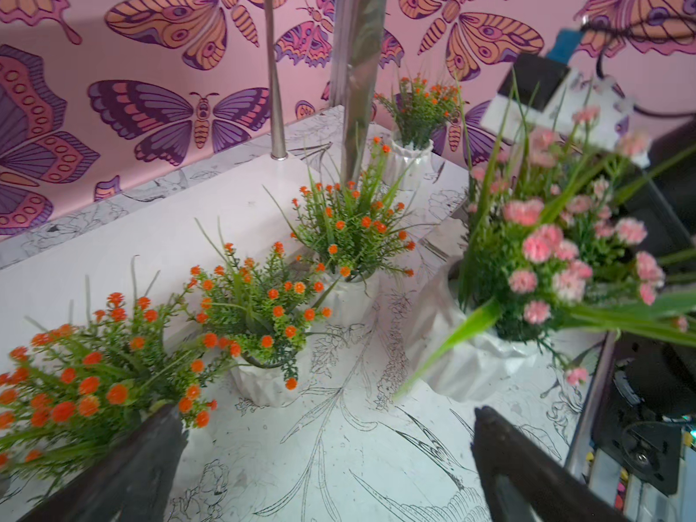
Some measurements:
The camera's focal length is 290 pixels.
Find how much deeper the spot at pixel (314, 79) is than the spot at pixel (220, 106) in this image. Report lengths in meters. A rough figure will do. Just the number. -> 0.14
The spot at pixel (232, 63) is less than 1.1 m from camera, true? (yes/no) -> Yes
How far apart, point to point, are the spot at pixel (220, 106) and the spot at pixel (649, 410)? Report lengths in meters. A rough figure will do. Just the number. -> 0.80
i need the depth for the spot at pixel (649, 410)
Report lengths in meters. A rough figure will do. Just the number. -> 0.35
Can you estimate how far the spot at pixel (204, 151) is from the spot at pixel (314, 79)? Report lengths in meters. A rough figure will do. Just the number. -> 0.33
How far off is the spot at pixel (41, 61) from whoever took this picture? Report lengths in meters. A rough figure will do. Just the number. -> 0.37
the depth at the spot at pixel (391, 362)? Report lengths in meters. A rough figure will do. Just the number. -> 0.37
